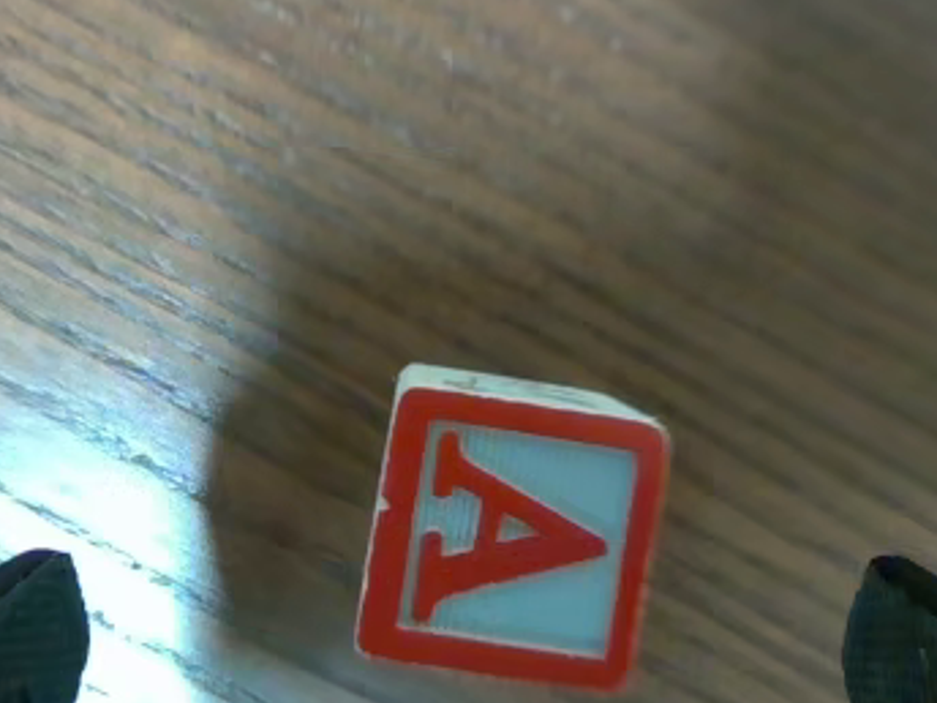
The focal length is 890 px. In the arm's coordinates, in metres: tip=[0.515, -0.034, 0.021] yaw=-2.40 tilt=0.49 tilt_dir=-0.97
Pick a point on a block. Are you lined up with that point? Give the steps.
Block: at (527, 464)
Spot straight below the gripper: (450, 602)
Gap right in the image ≈ 0.007 m
Gap up in the image ≈ 0.015 m
Image right, in the arm's axes = (cos(yaw), sin(yaw)) = (cos(-2.40), sin(-2.40)) = (-0.737, -0.675)
Image up, in the arm's axes = (-sin(yaw), cos(yaw)) = (0.675, -0.737)
Move = gap right · image right + gap up · image up = 0.007 · (-0.737, -0.675) + 0.015 · (0.675, -0.737) = (0.005, -0.016) m
New position = tip + move = (0.515, -0.034) + (0.005, -0.016) = (0.520, -0.050) m
Length of the move = √(0.005² + (-0.016)²) = 0.017 m
Lined up (within 0.02 m)? 0.017 < 0.02, so yes
